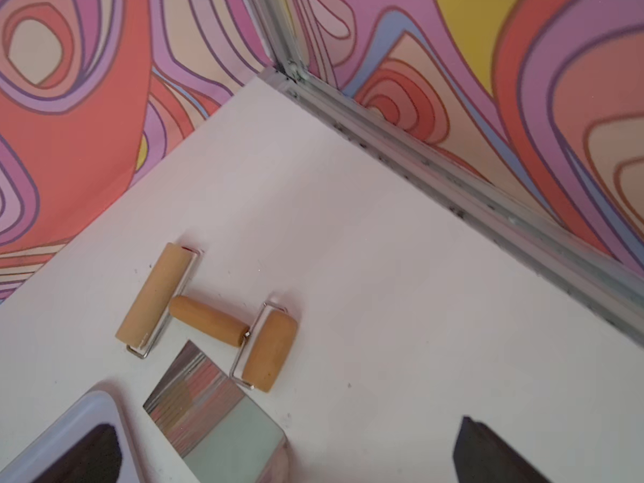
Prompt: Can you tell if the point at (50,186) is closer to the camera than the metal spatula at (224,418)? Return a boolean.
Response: False

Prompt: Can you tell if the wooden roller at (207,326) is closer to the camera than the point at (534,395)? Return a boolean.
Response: False

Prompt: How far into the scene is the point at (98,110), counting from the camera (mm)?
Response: 449 mm

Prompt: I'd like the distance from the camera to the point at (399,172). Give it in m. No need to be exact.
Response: 0.39 m

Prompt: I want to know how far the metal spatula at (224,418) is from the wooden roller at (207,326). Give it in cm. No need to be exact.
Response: 8 cm

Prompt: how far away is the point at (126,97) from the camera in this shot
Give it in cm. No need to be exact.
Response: 46 cm

